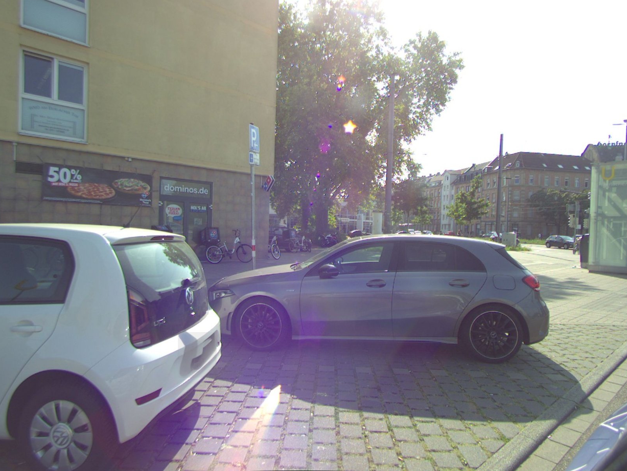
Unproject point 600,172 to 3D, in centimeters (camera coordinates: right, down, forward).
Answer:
(1129, -241, 1570)

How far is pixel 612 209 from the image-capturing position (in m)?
15.4

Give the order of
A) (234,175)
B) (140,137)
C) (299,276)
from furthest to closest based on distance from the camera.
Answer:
(234,175), (140,137), (299,276)

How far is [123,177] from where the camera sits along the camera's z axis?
465 inches

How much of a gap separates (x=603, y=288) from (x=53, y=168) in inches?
606

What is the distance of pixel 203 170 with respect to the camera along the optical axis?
1369cm

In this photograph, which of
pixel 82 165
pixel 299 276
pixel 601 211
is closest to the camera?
pixel 299 276

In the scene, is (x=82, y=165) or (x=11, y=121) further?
(x=82, y=165)

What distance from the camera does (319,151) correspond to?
24696mm

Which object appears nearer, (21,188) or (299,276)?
(299,276)

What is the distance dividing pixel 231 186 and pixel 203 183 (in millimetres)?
1168

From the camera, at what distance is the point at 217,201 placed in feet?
46.3

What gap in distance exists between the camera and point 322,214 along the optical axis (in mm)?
33507

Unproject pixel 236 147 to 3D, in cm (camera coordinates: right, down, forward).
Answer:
(-289, -317, 1451)

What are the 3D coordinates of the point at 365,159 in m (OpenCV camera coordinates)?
(3.52, -4.96, 26.35)

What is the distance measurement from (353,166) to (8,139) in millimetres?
20345

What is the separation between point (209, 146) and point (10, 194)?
601cm

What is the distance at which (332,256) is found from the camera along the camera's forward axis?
16.1ft

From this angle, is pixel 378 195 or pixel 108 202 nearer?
pixel 108 202

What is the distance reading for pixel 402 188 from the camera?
26.0 m

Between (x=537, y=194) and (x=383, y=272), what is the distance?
3456 inches

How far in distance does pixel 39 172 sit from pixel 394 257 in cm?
1041

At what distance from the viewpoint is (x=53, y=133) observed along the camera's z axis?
10609mm
